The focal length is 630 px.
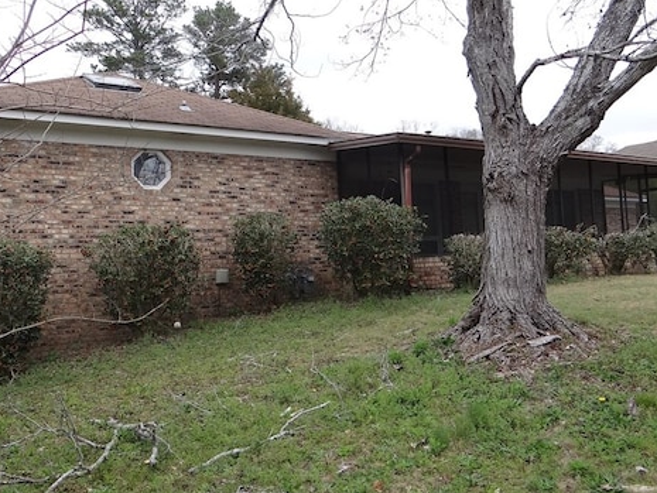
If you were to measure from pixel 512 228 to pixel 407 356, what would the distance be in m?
1.71

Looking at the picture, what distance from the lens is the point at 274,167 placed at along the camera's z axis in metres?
11.6

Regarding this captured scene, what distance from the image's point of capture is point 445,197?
13364 millimetres

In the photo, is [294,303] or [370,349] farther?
[294,303]

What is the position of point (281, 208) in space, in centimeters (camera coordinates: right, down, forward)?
(-85, -71, 1164)

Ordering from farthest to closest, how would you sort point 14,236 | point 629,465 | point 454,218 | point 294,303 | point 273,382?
point 454,218, point 294,303, point 14,236, point 273,382, point 629,465

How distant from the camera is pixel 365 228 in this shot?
10.2m

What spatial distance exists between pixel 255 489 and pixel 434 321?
440 cm

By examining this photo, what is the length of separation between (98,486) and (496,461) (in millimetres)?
2774

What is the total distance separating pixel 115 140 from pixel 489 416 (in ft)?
23.8

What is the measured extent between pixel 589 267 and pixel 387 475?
11.5 m

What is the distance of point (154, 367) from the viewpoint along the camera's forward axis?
7486 millimetres

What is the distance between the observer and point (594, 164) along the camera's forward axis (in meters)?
17.2

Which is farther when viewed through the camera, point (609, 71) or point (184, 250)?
point (184, 250)

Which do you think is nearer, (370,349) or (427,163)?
(370,349)

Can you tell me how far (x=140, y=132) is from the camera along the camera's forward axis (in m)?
9.92

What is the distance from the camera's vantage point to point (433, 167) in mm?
13190

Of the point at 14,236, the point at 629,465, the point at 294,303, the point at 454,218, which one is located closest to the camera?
the point at 629,465

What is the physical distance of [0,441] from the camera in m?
5.39

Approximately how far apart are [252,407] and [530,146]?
3831 mm

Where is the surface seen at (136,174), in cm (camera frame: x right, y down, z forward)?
(-306, -115, 1011)

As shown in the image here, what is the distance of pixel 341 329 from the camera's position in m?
8.51

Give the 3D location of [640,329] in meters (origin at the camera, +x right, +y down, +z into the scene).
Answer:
(3.46, 0.92, 6.97)
